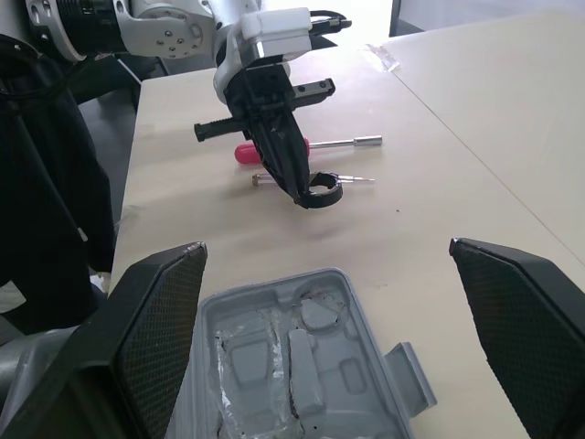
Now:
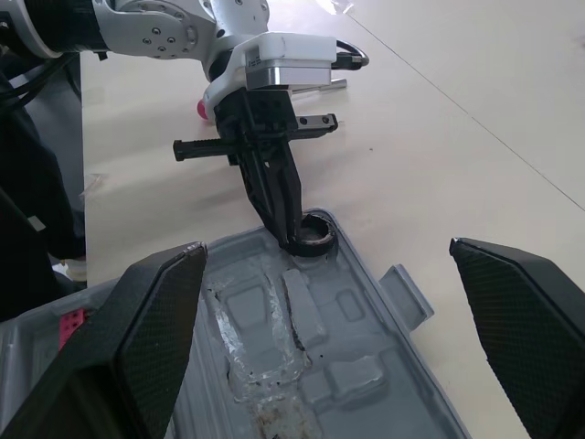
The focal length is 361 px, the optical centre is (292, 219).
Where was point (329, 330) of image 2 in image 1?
[327, 400]
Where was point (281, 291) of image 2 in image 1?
[286, 350]
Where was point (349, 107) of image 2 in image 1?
[382, 166]
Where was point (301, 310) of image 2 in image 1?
[302, 374]
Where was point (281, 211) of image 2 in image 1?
moved
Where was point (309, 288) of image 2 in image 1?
[313, 351]
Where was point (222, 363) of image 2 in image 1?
[215, 419]
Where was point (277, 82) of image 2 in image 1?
moved
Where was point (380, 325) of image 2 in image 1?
[380, 403]
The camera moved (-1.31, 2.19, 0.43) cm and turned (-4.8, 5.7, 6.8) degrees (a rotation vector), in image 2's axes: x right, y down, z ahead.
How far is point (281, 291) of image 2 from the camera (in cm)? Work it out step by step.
In image 1: (286, 350)
Lens distortion: small
With the camera's turn undone = (286, 350) rotated by (4.8, -5.7, -6.8) degrees = (264, 319)
Parallax in y = 319 − 291 = 28 px
Pixels from centre = 319 − 219 = 100 px
Depth = (focal length × move down − pixels from centre × move ahead) ÷ parallax = (361 × 2.19 − 100 × 0.43) ÷ 28 = (790.59 − 43) ÷ 28 = 747.59 ÷ 28 = 26.7 cm
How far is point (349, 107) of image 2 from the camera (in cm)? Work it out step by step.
In image 1: (382, 166)
Lens distortion: small
With the camera's turn undone = (382, 166) rotated by (4.8, -5.7, -6.8) degrees = (337, 128)
Parallax in y = 128 − 107 = 21 px
Pixels from centre = 128 − 219 = -91 px
Depth = (focal length × move down − pixels from centre × move ahead) ÷ parallax = (361 × 2.19 − (-91) × 0.43) ÷ 21 = (790.59 − (-39.13)) ÷ 21 = 829.72 ÷ 21 = 39.5 cm
